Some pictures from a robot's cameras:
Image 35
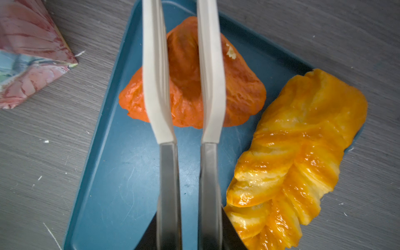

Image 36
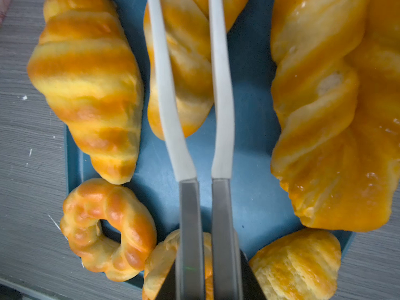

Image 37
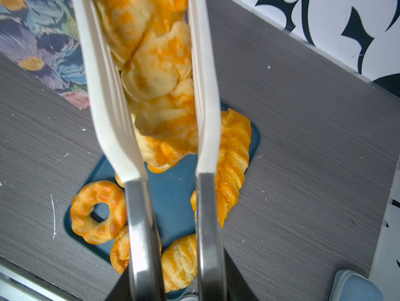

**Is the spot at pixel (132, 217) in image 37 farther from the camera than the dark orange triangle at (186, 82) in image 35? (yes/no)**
No

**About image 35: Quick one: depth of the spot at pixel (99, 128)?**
About 16.8 centimetres

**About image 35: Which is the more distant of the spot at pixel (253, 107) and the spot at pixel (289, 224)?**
The spot at pixel (289, 224)

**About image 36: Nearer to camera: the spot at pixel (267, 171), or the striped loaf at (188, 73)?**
The striped loaf at (188, 73)

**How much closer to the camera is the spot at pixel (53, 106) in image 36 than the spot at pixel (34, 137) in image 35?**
4.9 centimetres

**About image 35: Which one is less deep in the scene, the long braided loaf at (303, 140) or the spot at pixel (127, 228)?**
The long braided loaf at (303, 140)

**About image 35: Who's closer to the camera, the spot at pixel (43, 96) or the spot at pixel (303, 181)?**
The spot at pixel (303, 181)

